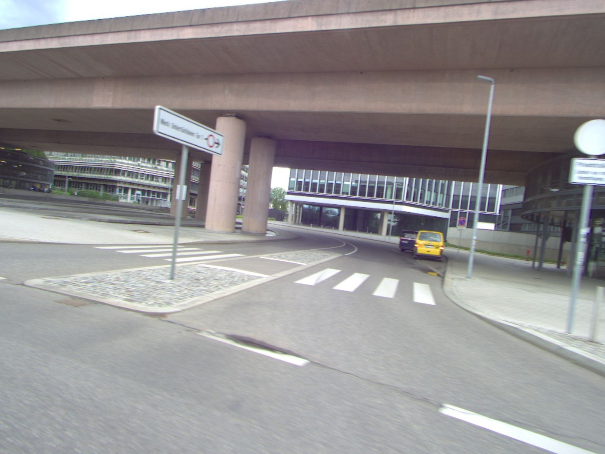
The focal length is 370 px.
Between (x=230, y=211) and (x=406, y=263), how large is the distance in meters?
11.8

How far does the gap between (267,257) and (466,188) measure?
6294 centimetres

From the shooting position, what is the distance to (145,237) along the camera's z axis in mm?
16476

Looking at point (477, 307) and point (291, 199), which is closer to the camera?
point (477, 307)

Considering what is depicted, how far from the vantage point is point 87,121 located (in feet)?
111

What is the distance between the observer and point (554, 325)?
7605 millimetres

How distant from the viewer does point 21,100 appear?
32399mm

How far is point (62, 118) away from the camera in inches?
1333

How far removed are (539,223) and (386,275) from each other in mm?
23527

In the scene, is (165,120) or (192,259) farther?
(192,259)

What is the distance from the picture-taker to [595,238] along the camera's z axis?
26.0 metres

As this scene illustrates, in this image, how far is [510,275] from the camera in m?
19.5

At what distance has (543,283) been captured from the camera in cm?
1761

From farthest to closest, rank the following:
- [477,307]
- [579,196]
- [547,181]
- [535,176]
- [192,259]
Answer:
[535,176] → [547,181] → [579,196] → [192,259] → [477,307]

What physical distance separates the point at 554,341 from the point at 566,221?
36.5 meters

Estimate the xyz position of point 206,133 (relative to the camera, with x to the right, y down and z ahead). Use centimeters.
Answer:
(-211, -197, 825)

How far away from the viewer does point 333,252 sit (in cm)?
2037

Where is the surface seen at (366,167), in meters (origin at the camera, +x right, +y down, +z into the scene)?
(6.63, -5.95, 38.91)

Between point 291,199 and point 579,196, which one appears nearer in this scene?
point 579,196

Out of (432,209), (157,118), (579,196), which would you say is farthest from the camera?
(432,209)

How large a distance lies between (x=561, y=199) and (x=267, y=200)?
19.9 meters

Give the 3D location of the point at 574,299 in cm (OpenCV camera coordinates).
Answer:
(964, 245, 1309)

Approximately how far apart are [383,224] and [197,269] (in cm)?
5962
